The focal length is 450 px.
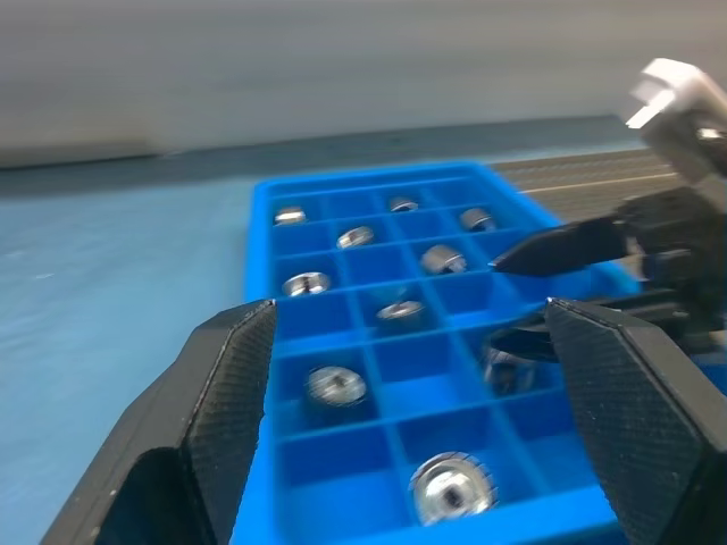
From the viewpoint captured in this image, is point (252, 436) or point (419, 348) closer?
point (252, 436)

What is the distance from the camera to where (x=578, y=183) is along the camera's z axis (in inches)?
21.89

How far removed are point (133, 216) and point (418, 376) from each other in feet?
1.411

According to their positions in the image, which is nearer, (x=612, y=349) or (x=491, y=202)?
(x=612, y=349)

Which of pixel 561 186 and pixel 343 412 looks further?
pixel 561 186

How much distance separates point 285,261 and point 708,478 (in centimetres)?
30.3

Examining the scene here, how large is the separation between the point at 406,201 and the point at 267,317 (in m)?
0.358

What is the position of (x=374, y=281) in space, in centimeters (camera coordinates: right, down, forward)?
(0.8, 0.6, 35.6)

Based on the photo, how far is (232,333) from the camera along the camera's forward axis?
0.079m

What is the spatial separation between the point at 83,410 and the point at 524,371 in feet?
0.876

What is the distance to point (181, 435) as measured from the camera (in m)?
0.060

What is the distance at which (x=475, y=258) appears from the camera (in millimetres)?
344

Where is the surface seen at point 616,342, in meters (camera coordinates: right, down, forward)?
(0.044, 0.012, 0.076)

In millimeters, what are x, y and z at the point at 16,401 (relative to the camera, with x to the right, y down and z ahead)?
(-226, 83, 283)

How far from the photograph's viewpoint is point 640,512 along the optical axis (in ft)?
0.230

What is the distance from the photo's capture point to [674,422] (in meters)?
0.063

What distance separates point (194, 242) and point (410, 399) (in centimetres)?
31.4

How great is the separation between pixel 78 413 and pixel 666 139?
0.351 metres

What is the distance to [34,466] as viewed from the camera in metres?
0.241

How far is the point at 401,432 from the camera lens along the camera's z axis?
20.5 cm

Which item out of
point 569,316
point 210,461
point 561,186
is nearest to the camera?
point 210,461

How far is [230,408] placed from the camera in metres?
0.072

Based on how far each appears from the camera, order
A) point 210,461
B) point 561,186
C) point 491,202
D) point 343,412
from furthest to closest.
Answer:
point 561,186, point 491,202, point 343,412, point 210,461
